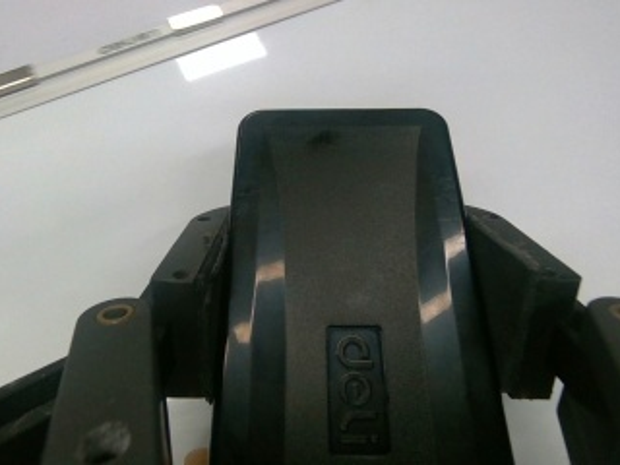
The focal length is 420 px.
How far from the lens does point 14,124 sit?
5.43 inches

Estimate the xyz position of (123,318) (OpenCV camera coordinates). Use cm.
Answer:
(-3.0, 1.4, 6.6)

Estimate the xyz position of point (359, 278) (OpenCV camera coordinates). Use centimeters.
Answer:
(0.9, 0.9, 8.0)

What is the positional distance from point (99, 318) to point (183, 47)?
120 millimetres

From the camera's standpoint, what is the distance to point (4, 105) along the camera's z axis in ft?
0.459

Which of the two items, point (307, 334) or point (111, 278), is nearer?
point (307, 334)

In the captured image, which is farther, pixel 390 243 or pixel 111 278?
pixel 111 278

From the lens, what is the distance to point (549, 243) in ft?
0.406

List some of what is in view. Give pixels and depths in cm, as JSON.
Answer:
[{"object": "black board eraser", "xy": [343, 320], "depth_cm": 7.6}]

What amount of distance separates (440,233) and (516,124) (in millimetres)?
82

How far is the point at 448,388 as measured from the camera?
7.3 centimetres

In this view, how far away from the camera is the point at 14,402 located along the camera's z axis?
0.200 feet

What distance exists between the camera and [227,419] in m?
0.070

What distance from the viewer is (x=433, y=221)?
3.42 inches

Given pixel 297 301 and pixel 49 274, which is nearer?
pixel 297 301

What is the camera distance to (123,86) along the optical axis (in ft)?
0.478

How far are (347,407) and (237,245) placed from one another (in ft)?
0.120

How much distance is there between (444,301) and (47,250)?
110 millimetres
